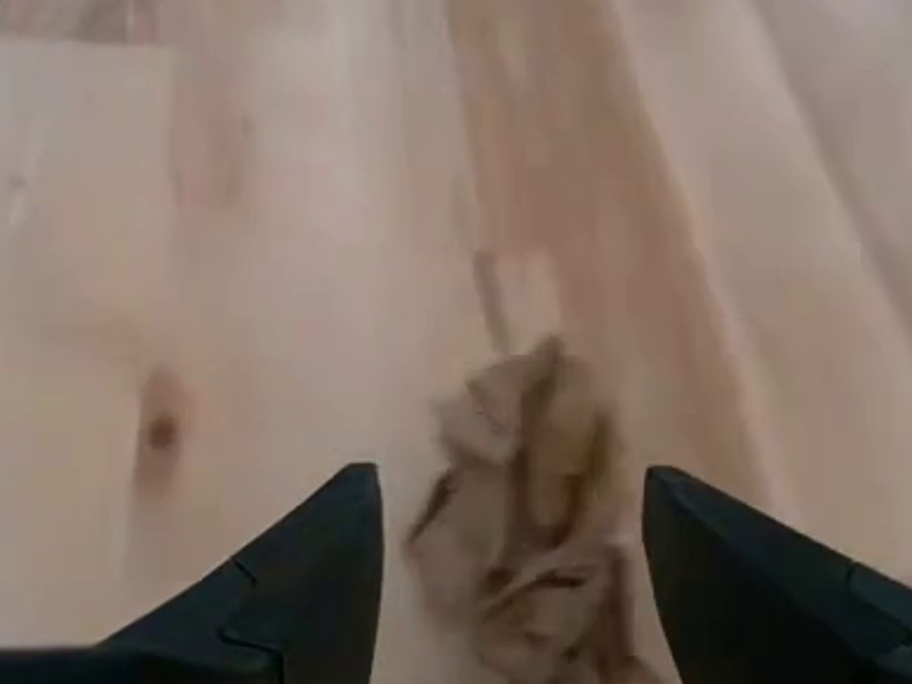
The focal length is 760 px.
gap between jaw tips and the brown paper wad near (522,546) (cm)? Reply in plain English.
The straight-line distance between the gripper tips and the brown paper wad near (522,546) is 2.0 cm.

